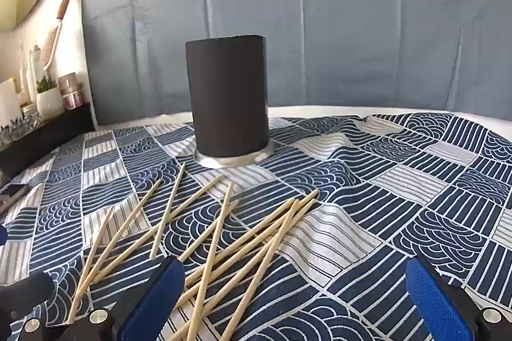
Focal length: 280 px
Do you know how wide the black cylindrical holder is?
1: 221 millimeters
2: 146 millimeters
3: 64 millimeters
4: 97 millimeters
4: 97 millimeters
